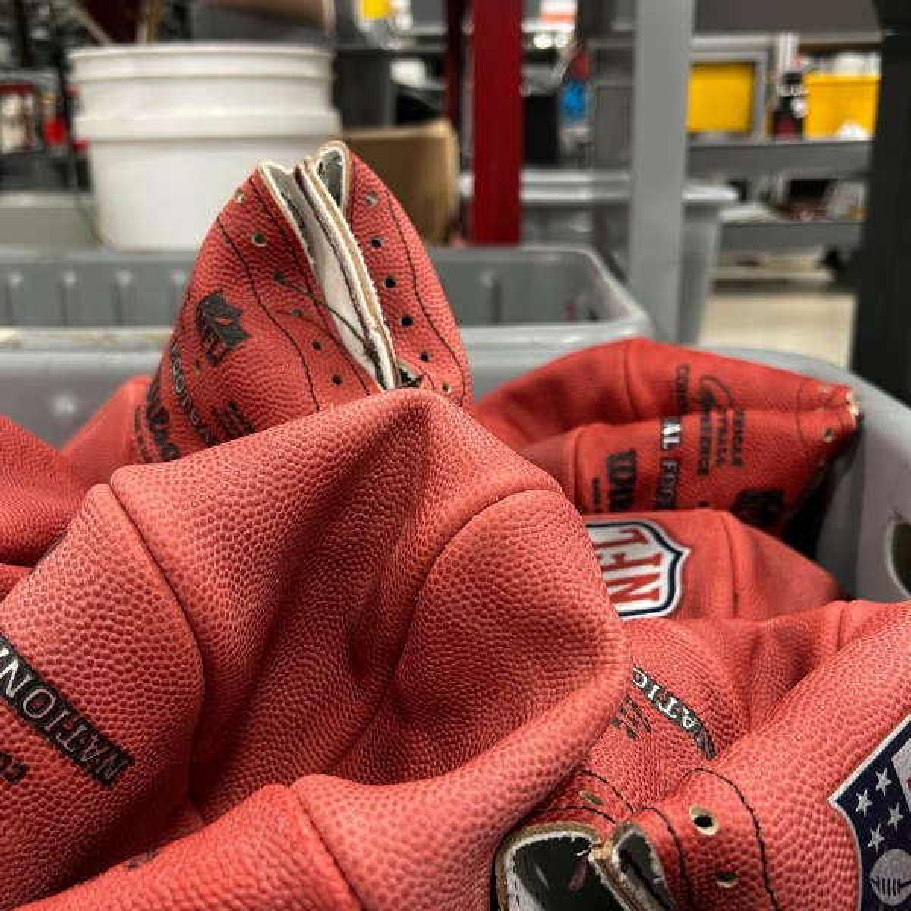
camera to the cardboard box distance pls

It's about 2.06 m away.

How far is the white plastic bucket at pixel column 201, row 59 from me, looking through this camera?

It's about 1.73 m away.

